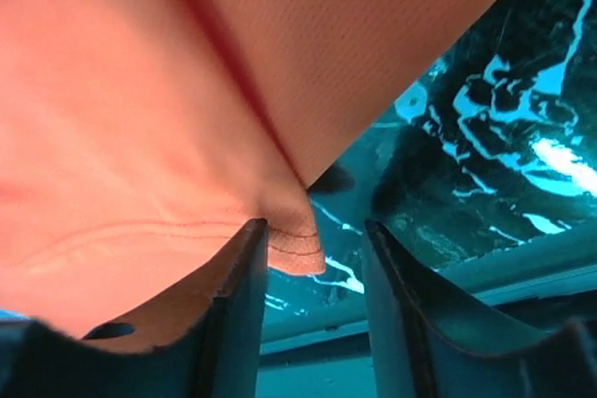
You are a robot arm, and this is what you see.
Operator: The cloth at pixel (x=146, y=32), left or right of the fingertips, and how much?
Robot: left: 0.031 meters
